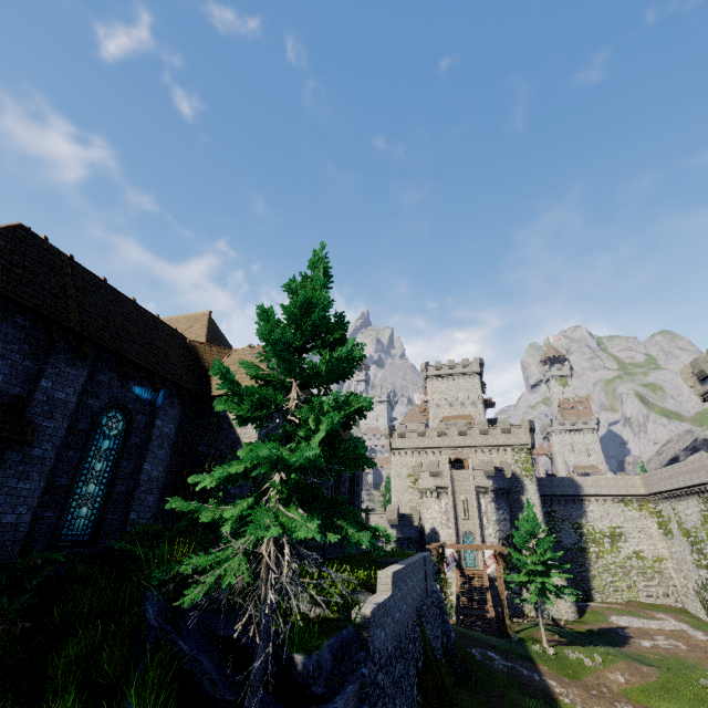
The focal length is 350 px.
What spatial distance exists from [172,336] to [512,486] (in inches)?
1885

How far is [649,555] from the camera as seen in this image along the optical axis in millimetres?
47344

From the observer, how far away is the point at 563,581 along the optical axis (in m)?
41.6

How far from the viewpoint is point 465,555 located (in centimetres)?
4350

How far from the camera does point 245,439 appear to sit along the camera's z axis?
44.2 ft

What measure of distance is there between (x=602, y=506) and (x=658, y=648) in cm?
2221

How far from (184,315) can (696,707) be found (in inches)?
1709

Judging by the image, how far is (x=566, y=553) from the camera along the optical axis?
49.8 meters

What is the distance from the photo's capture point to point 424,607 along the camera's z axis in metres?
18.0

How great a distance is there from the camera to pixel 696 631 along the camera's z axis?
35219 mm

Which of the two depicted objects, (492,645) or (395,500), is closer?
(492,645)

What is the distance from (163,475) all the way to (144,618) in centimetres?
597

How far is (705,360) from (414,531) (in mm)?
34107

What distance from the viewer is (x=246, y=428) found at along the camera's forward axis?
13672mm

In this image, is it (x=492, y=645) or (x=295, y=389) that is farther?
(x=492, y=645)

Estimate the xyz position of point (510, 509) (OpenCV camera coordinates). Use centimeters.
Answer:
(2080, 2065, 4703)

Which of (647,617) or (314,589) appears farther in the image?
(647,617)

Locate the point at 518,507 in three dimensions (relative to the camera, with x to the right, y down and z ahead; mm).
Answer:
(21753, 20288, 46875)

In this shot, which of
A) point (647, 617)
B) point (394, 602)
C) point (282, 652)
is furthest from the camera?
point (647, 617)

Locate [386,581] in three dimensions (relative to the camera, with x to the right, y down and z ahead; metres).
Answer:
(1.12, 7.79, 12.12)

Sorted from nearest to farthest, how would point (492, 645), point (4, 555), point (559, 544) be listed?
point (4, 555) → point (492, 645) → point (559, 544)

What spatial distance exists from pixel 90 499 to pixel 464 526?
44.3m

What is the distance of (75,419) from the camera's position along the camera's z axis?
9.96m
